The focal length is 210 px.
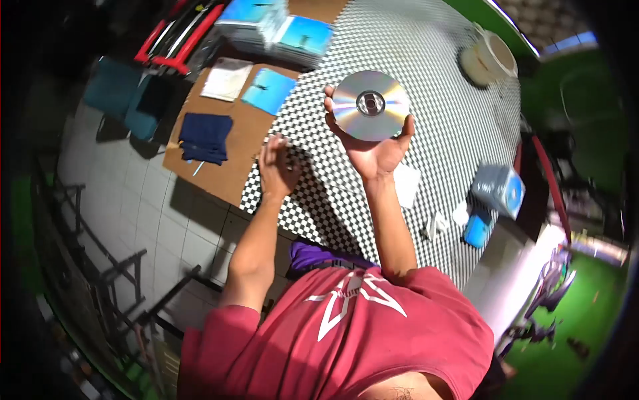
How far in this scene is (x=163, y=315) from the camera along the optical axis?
899 millimetres

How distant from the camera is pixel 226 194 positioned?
1.751 ft

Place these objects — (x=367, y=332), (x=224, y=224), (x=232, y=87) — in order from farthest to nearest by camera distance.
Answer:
(x=224, y=224), (x=232, y=87), (x=367, y=332)

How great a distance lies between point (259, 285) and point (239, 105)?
0.48 m

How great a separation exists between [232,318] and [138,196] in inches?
74.02

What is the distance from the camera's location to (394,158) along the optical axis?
1.030 feet

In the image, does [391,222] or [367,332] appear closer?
[367,332]

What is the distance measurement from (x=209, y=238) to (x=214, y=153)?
1.11m

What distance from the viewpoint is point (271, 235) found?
0.39 metres

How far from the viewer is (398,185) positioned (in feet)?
1.90

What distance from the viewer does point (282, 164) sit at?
20.59 inches

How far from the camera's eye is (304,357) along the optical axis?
0.16m

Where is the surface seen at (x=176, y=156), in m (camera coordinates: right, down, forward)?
(-0.455, -0.127, 0.500)

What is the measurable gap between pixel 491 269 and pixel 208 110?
268.5 centimetres

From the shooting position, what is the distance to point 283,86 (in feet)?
1.70

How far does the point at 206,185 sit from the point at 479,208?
92.7cm

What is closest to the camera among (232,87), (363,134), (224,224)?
(363,134)

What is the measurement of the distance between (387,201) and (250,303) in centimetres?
27.5

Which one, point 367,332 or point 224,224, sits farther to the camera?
point 224,224

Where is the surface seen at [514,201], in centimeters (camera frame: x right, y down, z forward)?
(62.8, 1.4, 45.8)

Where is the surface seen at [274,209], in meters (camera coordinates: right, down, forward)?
(-0.114, 0.026, 0.461)

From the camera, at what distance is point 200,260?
140.7 cm

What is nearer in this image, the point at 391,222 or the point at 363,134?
the point at 363,134
